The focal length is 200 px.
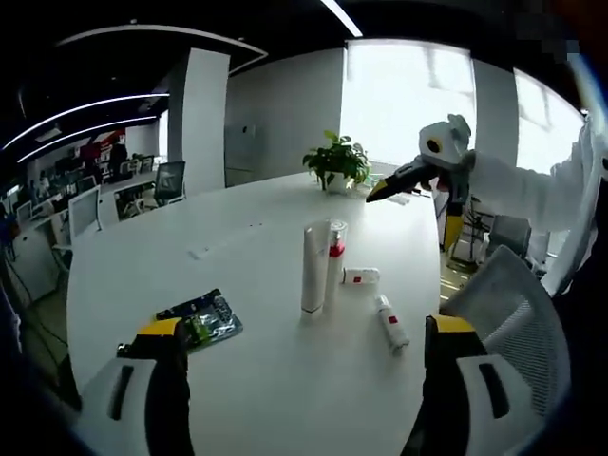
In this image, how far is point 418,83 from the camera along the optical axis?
1.693m

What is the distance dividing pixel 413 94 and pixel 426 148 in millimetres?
2443

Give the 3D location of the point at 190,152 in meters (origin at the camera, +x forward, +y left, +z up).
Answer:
(2.255, 1.597, 1.031)

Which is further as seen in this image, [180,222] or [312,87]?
[312,87]

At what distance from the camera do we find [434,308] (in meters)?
0.340

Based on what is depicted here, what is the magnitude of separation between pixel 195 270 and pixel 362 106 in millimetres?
2652

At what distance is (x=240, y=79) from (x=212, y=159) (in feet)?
6.242

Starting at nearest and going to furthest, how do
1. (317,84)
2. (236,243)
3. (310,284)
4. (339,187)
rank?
(310,284) < (236,243) < (339,187) < (317,84)

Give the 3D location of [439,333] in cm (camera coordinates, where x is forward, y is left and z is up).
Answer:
(7.3, -6.5, -5.2)

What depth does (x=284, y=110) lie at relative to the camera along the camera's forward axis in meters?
2.719

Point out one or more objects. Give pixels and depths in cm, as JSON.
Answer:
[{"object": "round white table", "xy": [266, 380], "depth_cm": 21.5}, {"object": "tall white bottle", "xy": [314, 267], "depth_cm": 27.2}, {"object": "small tube", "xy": [360, 275], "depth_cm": 41.6}, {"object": "green packet", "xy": [204, 317], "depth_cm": 30.1}]

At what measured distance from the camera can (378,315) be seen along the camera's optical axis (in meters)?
0.335

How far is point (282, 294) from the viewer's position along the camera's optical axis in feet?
1.257

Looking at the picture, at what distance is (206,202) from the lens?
90.0cm

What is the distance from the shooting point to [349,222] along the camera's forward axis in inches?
29.65

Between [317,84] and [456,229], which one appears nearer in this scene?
[456,229]

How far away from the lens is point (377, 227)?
2.373 ft

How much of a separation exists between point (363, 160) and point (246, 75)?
338.4 centimetres
